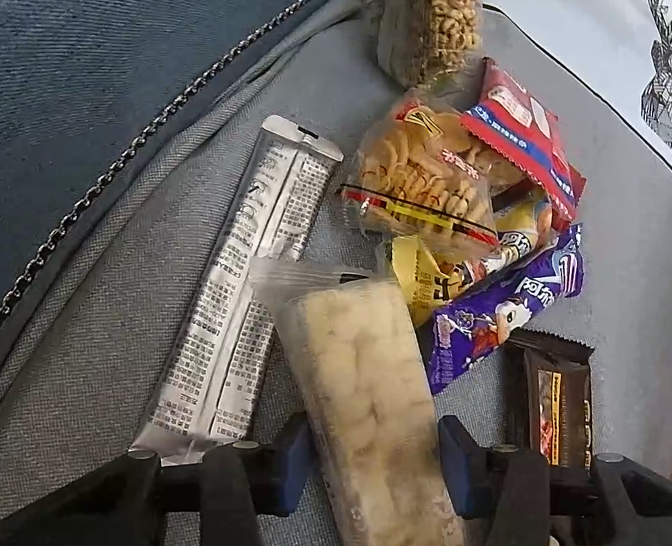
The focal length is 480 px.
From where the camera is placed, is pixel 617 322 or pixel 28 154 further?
pixel 617 322

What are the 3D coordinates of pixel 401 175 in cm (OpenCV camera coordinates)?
(2.6, -3.9, 18.7)

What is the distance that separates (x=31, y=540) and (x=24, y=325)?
11.7 centimetres

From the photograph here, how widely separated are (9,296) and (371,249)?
0.493 feet

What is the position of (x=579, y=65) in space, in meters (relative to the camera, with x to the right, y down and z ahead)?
(0.202, -0.182, 0.345)

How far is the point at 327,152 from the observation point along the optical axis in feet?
0.755

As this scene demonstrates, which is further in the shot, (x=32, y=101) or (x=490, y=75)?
(x=490, y=75)

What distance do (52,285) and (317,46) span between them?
19.5 centimetres

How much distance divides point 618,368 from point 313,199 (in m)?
0.191

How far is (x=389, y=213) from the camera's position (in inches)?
7.44

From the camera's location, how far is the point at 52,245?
145 millimetres

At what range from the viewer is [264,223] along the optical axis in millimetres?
202

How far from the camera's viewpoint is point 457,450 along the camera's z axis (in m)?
0.110

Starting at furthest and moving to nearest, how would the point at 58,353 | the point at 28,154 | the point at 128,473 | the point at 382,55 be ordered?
the point at 382,55 > the point at 58,353 > the point at 28,154 > the point at 128,473

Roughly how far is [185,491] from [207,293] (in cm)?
10.0

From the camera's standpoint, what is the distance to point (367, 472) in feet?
0.432

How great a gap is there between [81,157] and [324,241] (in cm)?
11.0

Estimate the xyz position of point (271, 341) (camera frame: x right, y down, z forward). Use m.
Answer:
(-0.025, 0.026, 0.185)

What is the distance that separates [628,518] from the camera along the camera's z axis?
0.061 m

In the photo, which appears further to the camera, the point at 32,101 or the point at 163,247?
the point at 163,247

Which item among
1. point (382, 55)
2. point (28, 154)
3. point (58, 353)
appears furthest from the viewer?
point (382, 55)

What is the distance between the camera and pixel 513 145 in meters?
0.196

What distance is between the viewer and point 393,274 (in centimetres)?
18.5
